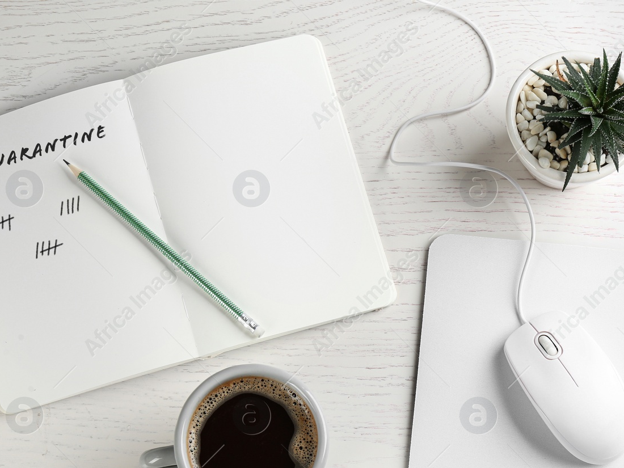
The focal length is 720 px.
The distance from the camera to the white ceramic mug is 42 cm.
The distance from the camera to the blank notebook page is 51 cm.
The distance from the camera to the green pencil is 50 cm.
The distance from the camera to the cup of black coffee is 45 cm.
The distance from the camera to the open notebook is 51 cm.
